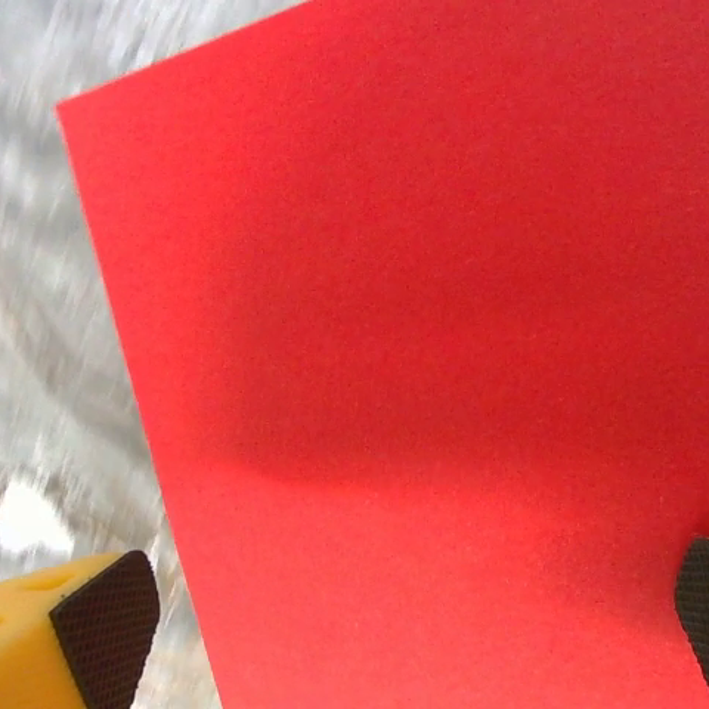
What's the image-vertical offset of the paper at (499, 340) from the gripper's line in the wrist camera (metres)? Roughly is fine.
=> Looks like 0.03 m up.
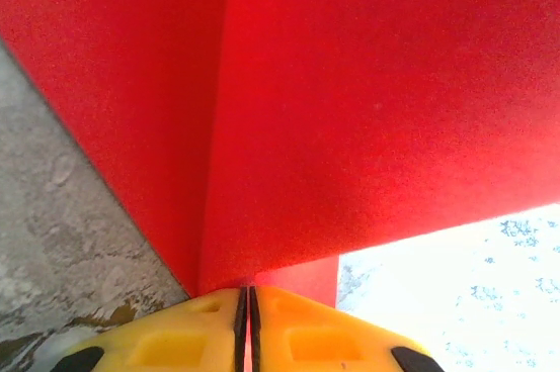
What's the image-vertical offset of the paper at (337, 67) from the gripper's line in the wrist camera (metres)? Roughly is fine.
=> Looks like 0.06 m up.
